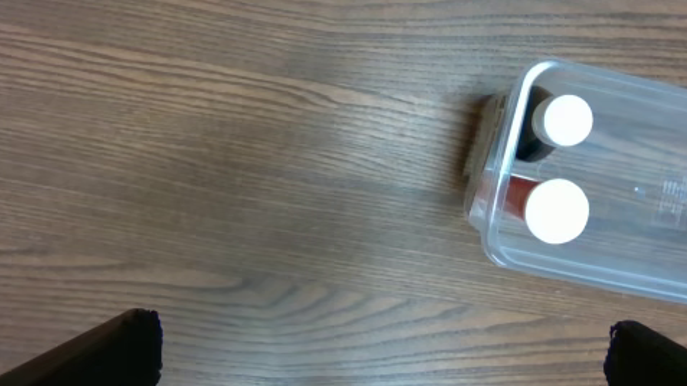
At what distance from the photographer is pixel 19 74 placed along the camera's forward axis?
0.364 meters

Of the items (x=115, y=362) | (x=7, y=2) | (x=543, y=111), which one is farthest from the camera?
(x=7, y=2)

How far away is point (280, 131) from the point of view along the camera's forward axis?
0.370 m

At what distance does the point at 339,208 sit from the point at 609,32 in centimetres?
26.8

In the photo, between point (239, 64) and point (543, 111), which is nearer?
point (543, 111)

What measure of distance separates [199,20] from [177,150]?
0.330 ft

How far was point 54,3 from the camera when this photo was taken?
1.177 feet

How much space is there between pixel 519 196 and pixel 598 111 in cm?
16.6

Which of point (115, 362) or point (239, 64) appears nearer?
point (115, 362)

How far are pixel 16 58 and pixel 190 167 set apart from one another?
0.150m

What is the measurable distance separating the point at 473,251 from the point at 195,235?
0.733ft

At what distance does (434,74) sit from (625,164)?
7.16 inches

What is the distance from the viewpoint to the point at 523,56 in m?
0.366

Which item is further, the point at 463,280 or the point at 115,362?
the point at 463,280

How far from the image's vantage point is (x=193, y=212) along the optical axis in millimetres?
376

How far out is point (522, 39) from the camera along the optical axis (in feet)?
1.197

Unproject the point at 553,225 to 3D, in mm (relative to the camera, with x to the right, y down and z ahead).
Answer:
(111, 17, 240)

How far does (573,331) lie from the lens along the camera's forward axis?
39.2cm

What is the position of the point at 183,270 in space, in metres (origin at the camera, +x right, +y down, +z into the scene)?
(-0.124, 0.060, 0.381)

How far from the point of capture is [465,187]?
37.8 cm

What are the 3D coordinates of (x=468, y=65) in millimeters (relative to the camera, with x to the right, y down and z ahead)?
(101, -103, 366)

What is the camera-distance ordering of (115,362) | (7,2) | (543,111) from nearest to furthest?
(115,362) < (543,111) < (7,2)

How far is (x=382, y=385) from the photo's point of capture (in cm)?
39.4
